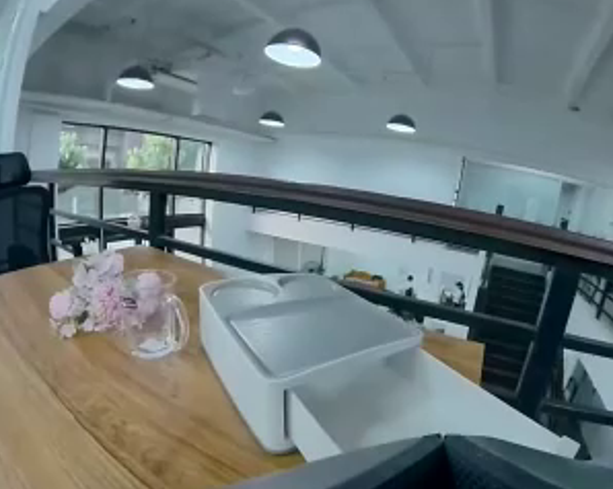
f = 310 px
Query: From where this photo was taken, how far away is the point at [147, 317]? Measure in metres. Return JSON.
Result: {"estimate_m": 0.49}
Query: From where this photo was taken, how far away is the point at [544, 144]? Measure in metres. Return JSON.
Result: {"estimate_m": 4.49}
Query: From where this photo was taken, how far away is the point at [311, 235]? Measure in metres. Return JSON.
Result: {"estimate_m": 6.82}
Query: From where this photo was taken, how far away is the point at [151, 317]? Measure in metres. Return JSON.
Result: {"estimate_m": 0.50}
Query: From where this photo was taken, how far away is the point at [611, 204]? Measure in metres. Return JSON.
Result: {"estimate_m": 3.84}
